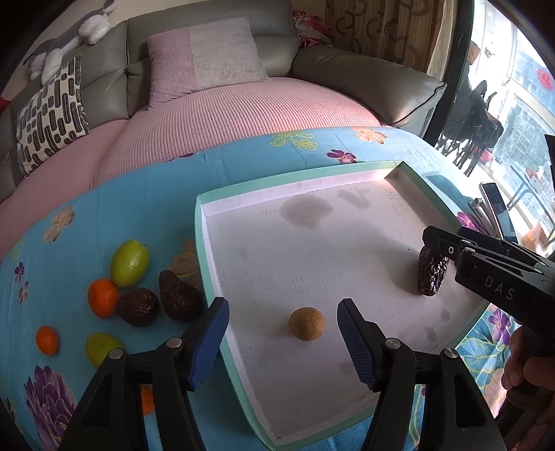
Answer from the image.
**For a two-finger grasp, how wide is the small brown fruit located at <307, 321> (centimeters)? Format: JSON**
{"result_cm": 2.7}

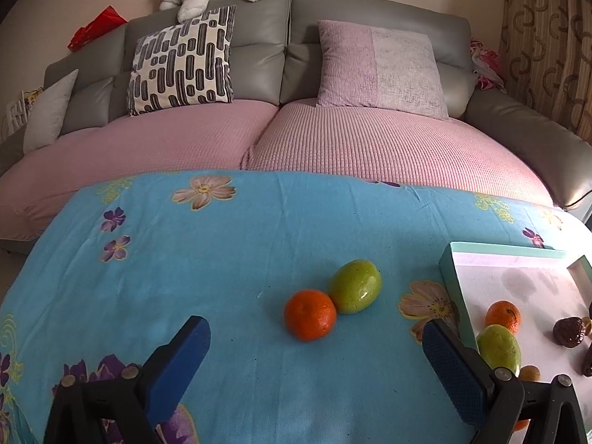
**For a two-finger grasp, how wide is the orange located at <310, 315> (centimeters)? Format: JSON**
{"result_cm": 3.8}

